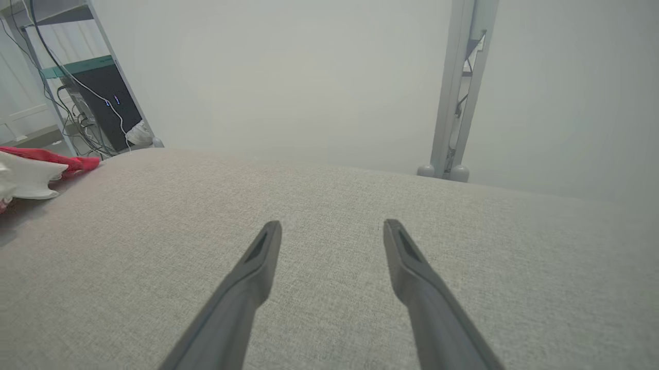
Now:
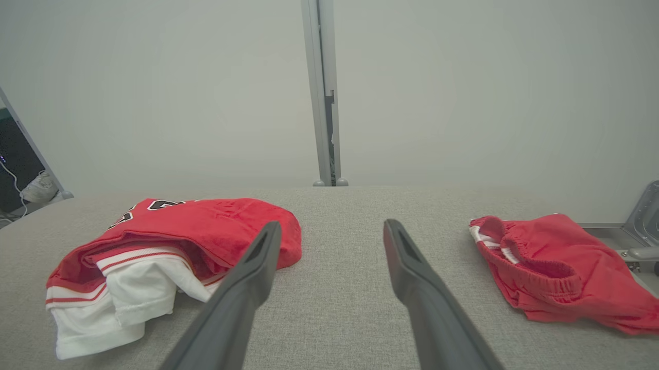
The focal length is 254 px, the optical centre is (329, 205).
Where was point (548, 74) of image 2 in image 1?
out of view
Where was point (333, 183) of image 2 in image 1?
[446, 169]
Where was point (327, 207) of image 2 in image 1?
[482, 232]
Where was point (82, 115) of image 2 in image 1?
[172, 58]
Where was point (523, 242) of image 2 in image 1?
out of view
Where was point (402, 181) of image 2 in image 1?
[559, 185]
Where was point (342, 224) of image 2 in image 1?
[529, 287]
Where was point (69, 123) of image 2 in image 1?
[161, 66]
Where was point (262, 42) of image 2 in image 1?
out of view
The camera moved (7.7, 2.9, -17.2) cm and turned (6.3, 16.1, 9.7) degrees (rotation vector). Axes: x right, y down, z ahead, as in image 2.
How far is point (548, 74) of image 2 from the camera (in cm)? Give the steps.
Match in image 1: out of view, so can't triangulate
Estimated depth ≈ 60.5 cm
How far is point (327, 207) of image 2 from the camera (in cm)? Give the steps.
Match in image 1: (482, 232)
Lens distortion: small
Corrected for the turn = (482, 232) rotated by (-6.3, -16.1, -9.7) degrees = (402, 238)
Shift in x = 402 - 327 = 75 px
Pixels from centre = 402 - 329 = 73 px
Depth = (focal length · move right - pixels from centre · move ahead) / shift = (254 · 7.7 - 73 · (-17.2)) / 75 = (1955.8 - (-1255.6)) / 75 = 3211.4 / 75 = 42.8 cm
